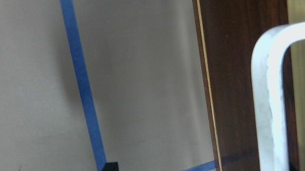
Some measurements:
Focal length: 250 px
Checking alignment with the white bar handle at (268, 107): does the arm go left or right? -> right
